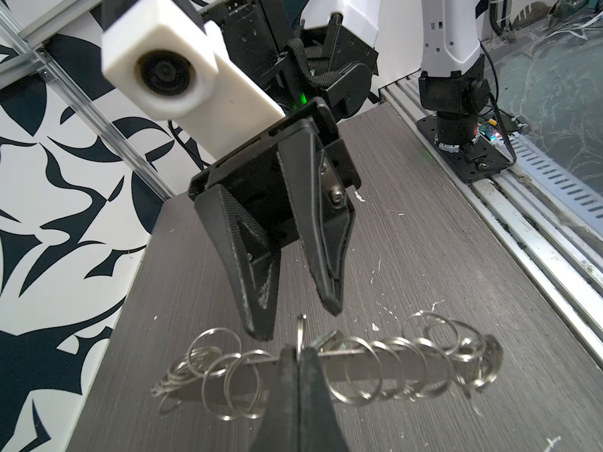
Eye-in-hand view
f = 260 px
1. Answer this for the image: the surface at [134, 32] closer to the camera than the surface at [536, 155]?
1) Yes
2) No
1)
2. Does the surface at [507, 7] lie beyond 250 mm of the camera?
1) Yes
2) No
1)
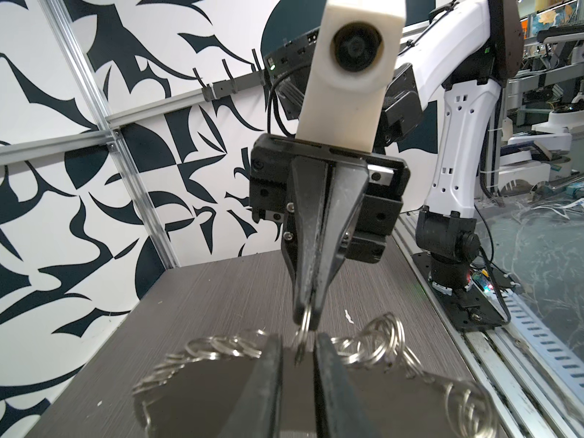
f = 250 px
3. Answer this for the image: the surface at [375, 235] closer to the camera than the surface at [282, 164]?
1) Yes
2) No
2)
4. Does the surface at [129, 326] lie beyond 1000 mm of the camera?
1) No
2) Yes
1)
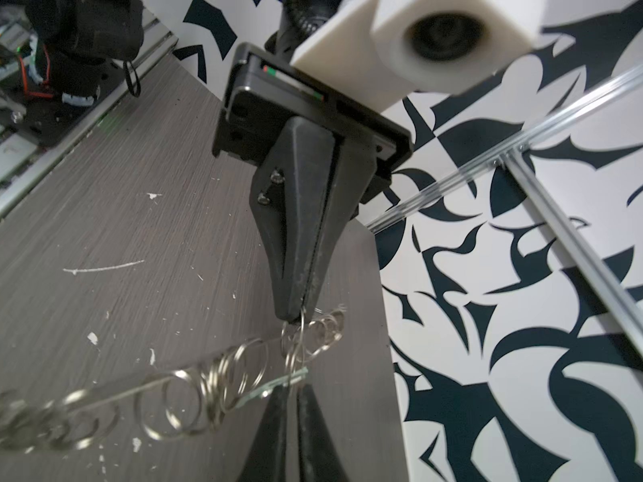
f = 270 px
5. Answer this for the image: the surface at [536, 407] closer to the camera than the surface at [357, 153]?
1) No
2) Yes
1)
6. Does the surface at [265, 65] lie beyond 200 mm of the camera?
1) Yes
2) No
2)
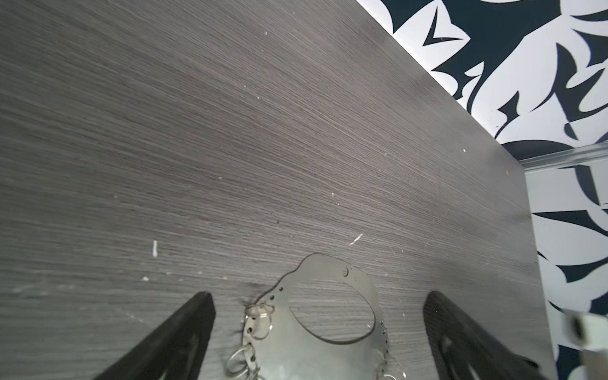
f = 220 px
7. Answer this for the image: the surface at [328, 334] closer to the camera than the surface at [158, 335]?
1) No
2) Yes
1)
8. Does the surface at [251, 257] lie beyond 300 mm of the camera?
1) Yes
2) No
2)
